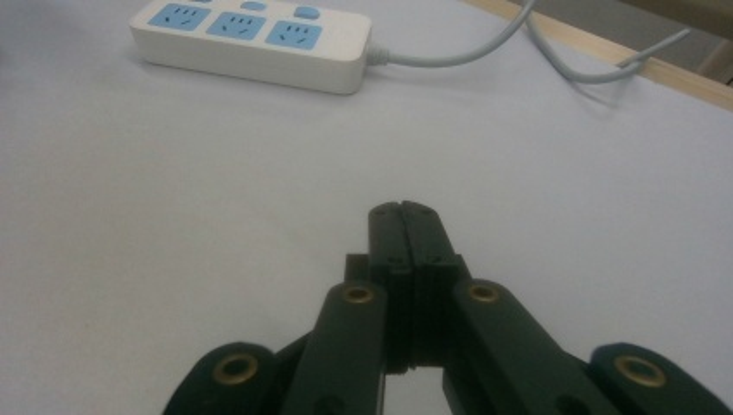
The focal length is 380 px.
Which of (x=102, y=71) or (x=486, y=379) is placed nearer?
(x=486, y=379)

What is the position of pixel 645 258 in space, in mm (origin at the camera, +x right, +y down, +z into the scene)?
(163, 30, 217)

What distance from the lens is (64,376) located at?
6.00 inches

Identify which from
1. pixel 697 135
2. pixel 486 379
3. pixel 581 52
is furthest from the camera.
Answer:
pixel 581 52

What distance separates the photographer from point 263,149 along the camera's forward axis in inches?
9.38

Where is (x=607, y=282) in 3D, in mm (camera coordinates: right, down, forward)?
(133, 41, 205)

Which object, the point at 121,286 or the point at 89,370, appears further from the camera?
the point at 121,286

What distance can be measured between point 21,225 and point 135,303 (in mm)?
80

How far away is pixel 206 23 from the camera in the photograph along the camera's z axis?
0.267 metres

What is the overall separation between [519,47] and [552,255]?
225 millimetres

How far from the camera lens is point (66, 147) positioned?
0.225m

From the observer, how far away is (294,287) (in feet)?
0.606

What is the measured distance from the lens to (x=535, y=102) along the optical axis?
29.7 centimetres

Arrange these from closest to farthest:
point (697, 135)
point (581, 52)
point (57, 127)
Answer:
point (57, 127) < point (697, 135) < point (581, 52)

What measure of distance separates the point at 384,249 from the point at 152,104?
23.9 cm

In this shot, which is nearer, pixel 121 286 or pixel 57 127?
pixel 121 286

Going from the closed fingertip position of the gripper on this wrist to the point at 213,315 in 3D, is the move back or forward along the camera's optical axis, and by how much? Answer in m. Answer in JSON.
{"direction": "forward", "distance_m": 0.060}

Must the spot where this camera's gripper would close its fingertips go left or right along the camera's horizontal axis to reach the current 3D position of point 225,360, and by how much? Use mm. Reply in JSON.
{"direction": "left", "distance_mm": 30}

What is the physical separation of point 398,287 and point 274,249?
0.426ft

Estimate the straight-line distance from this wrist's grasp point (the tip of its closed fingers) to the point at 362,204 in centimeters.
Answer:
10.8

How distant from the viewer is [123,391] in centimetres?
15.1

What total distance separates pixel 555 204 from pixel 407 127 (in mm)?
109

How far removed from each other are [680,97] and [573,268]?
23.2 cm

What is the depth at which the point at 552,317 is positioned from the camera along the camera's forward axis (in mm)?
189

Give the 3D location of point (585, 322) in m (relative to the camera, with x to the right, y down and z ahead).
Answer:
(0.111, 0.058, 0.189)

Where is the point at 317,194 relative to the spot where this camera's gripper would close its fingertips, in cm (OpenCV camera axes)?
(-3.7, -1.4, 10.9)

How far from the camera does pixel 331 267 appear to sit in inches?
7.62
